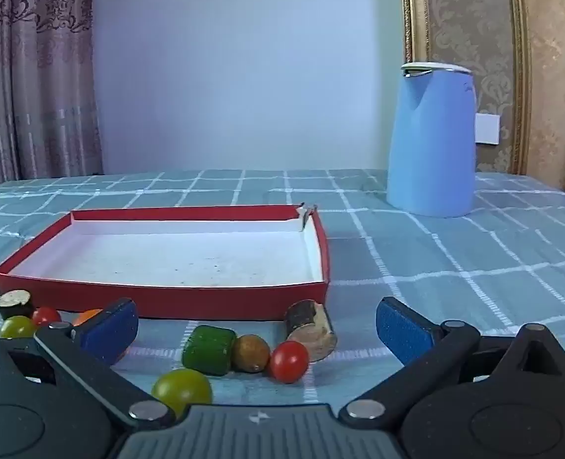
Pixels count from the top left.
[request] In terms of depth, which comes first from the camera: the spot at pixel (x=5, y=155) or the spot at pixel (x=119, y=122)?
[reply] the spot at pixel (x=5, y=155)
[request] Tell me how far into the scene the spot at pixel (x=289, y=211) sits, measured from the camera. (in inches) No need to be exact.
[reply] 18 in
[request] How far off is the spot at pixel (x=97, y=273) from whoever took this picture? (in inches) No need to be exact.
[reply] 14 in
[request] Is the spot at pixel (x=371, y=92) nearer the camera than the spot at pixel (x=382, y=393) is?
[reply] no
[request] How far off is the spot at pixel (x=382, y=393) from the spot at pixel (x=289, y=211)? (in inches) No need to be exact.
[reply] 16 in
